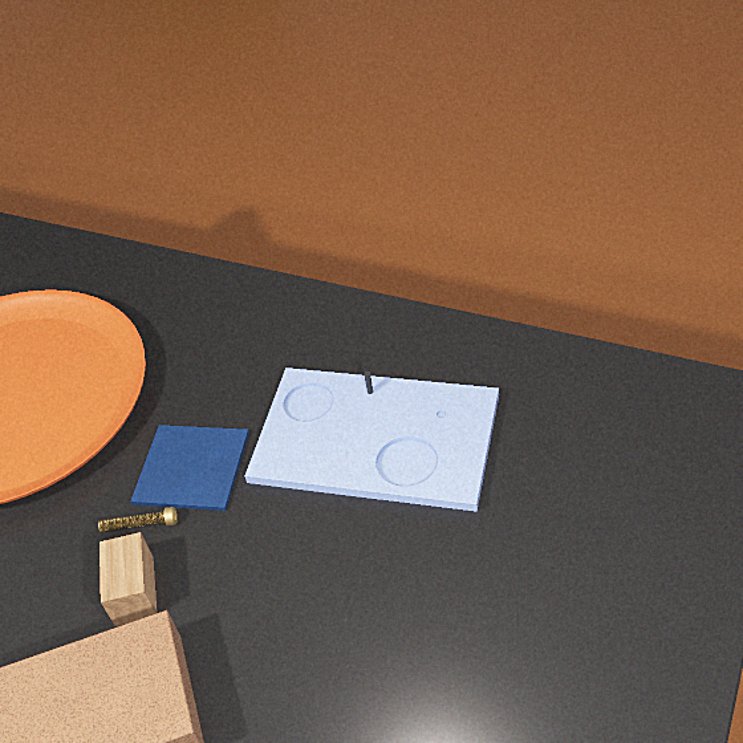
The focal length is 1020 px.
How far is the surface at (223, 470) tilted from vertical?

90°

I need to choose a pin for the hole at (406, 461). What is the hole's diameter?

5.4 centimeters

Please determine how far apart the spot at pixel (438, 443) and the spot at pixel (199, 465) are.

21.3 centimeters

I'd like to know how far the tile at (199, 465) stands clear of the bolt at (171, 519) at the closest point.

0.6 centimeters

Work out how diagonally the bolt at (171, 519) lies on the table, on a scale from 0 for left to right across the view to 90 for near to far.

5°

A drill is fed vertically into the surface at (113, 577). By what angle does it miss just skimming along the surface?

90°

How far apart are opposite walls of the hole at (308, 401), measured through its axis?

4.7 centimeters

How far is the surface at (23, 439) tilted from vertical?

90°

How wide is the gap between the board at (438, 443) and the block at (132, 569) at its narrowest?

10.2 centimeters

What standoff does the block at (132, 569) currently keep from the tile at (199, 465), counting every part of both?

5.1 centimeters

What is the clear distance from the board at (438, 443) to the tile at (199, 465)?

1.2 centimeters

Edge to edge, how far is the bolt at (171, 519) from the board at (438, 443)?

6.5 centimeters

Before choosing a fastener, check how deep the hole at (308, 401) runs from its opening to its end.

0.5 centimeters

